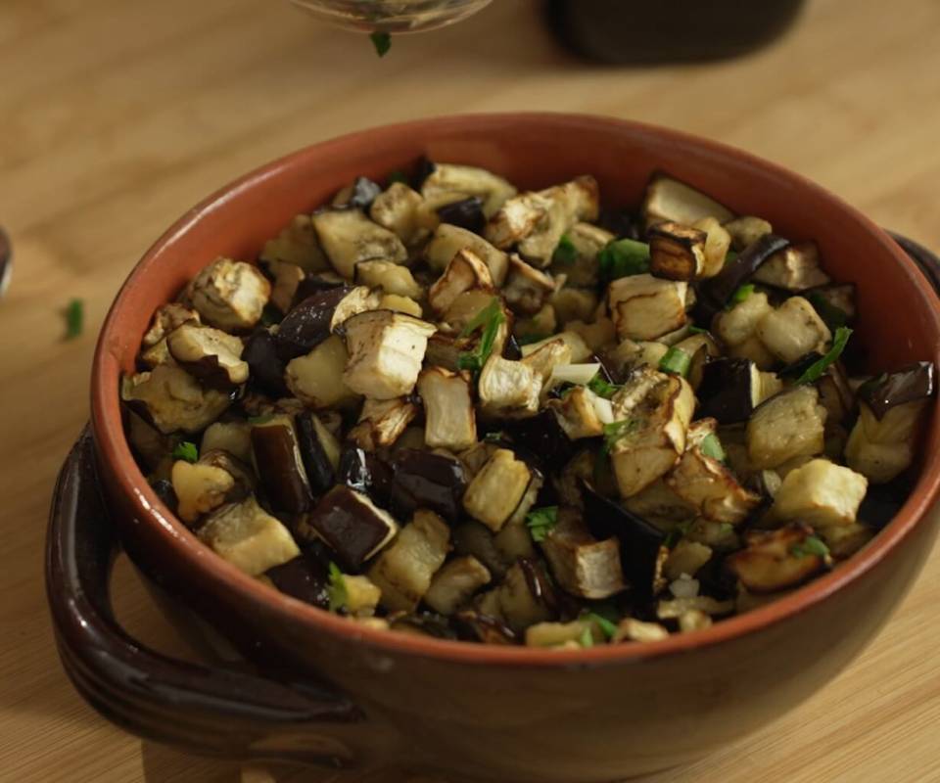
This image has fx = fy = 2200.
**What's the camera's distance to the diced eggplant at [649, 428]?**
Around 50.8 centimeters.

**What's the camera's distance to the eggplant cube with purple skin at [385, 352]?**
Around 51.2 centimeters.

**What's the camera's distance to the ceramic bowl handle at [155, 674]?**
Around 47.5 centimeters.

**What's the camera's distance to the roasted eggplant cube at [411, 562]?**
Around 50.0 centimeters.

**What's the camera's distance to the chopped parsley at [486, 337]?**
Around 53.3 centimeters.

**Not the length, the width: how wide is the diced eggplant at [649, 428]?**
Around 1.7 centimeters.

